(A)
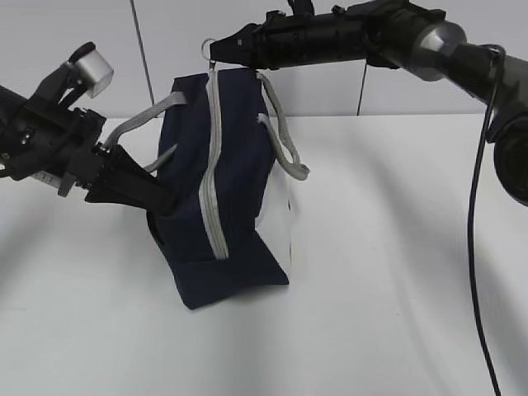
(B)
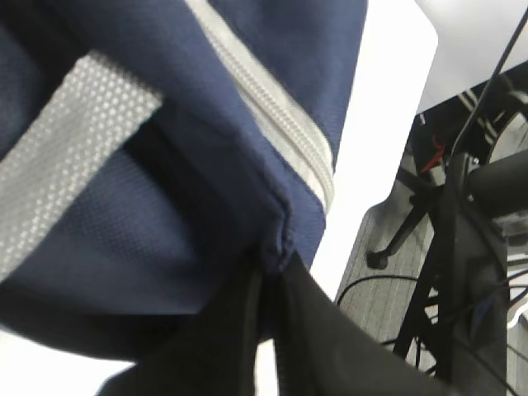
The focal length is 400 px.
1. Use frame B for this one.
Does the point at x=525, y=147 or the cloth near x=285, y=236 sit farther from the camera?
the point at x=525, y=147
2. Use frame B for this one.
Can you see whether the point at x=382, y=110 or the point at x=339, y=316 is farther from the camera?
the point at x=382, y=110
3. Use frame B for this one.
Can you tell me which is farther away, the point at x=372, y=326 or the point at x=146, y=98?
the point at x=372, y=326
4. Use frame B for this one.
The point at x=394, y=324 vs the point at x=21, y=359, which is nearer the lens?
the point at x=21, y=359
